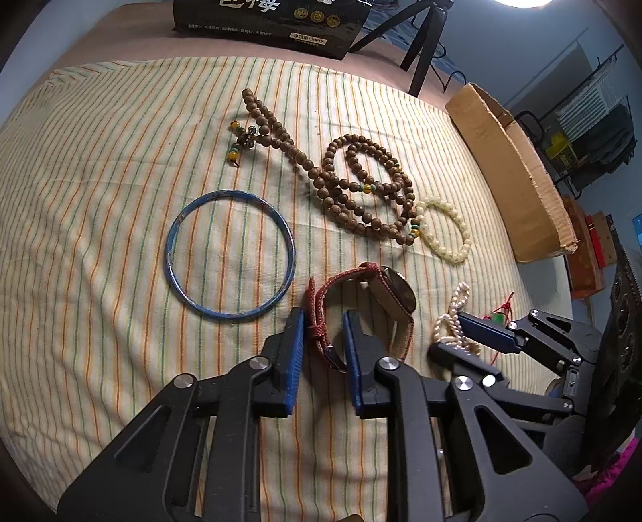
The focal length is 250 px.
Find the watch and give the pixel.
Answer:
(361, 310)

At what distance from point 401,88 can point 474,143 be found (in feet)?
0.419

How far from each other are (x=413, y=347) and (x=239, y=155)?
161mm

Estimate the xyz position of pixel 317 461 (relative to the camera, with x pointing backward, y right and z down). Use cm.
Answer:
(-9.6, -0.2, 10.9)

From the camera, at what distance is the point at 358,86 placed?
22.4 cm

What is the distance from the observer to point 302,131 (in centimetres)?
16.8

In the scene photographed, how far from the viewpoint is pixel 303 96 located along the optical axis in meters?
0.185

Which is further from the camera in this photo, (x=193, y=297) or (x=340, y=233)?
(x=340, y=233)

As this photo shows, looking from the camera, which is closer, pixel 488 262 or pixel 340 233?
pixel 340 233

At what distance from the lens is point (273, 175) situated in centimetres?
14.4

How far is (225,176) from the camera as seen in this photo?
5.23 inches

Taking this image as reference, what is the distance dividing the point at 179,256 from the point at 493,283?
246 millimetres

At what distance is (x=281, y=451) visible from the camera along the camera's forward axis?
0.093 metres

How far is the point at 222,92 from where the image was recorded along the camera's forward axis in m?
0.156

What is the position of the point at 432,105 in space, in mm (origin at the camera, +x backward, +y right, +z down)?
(-295, 165, -221)

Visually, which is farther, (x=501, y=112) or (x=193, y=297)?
(x=501, y=112)

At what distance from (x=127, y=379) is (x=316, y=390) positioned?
0.315ft

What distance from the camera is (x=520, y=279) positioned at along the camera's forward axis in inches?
8.54
